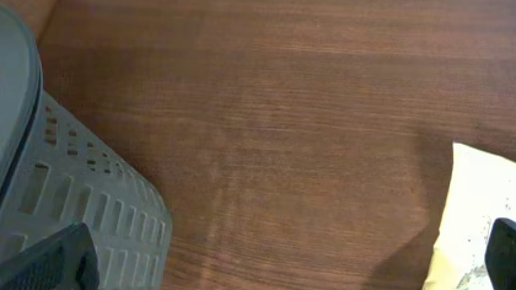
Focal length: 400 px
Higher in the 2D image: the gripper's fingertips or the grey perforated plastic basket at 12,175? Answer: the grey perforated plastic basket at 12,175
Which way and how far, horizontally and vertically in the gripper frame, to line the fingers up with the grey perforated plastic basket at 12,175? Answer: 12.5cm left, then 3.4cm down
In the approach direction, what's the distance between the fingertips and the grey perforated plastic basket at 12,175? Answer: 7.3cm
